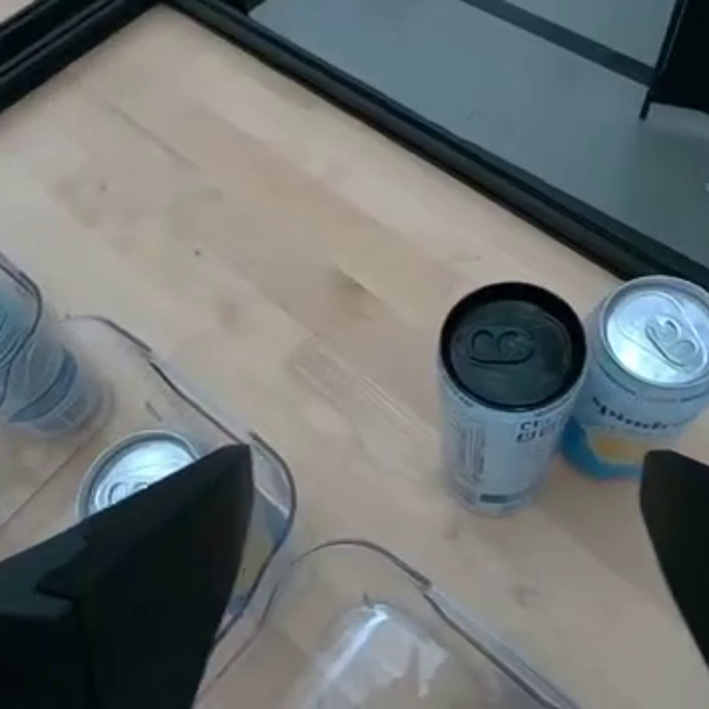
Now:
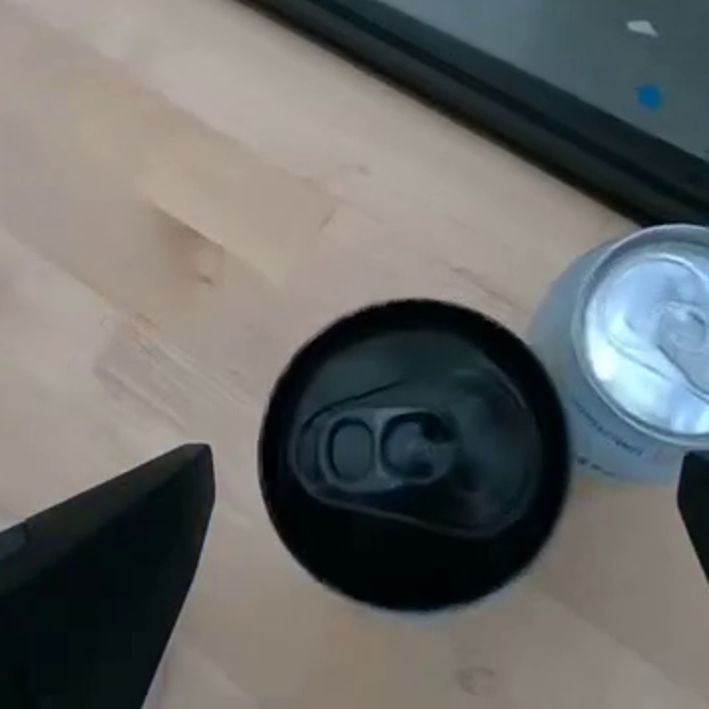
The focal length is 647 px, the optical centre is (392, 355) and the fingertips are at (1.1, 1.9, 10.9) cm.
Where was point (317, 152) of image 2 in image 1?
[448, 245]
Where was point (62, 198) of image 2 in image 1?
[277, 258]
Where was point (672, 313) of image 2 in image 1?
[657, 320]
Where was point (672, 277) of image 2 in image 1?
[660, 303]
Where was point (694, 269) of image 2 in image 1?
[674, 301]
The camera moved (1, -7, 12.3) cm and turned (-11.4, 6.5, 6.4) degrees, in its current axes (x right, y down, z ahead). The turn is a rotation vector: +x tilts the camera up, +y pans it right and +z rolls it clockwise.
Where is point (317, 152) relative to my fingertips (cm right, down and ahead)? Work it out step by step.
In image 1: (448, 245)
Lens distortion: small
Without the rotation = (448, 245) rotated by (11.4, -6.5, -6.4) degrees = (355, 105)
Disparity in y = 105 - 152 = -47 px
Pixels from centre = 105 - 355 = -250 px
Depth = (focal length × move down - pixels from centre × move ahead) / disparity = (647 × (-7) - (-250) × 12.3) / (-47) = (-4529 - (-3075)) / (-47) = -1454 / (-47) = 30.9 cm
Right of the camera = (x - centre x) × depth / focal length = (317 - 392) × 30.9 / 647 = -3.6 cm
Down from the camera = (y - centre y) × depth / focal length = (152 - 355) × 30.9 / 647 = -9.7 cm
Offset = (right, down, depth) - fingertips = (-3.6, -9.7, 30.9) - (1.1, 1.9, 10.9) = (-4.7, -11.6, 20.0) cm
Is that point where the fingertips would close? no
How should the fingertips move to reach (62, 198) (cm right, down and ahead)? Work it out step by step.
In image 1: (277, 258)
Lens distortion: small
Without the rotation = (277, 258) rotated by (11.4, -6.5, -6.4) degrees = (173, 135)
Disparity in x = 173 - 62 = 111 px
Pixels from centre = 173 - 392 = -219 px
Depth = (focal length × move right - pixels from centre × move ahead) / disparity = (647 × 1 - (-219) × 12.3) / 111 = (647 - (-2693.7)) / 111 = 3340.7 / 111 = 30.1 cm
Right of the camera ≈ -15.5 cm
Down from the camera ≈ -7.4 cm
Offset = (right, down, depth) - fingertips = (-15.5, -7.4, 30.1) - (1.1, 1.9, 10.9) = (-16.6, -9.3, 19.2) cm
Is that point where the fingertips would close? no
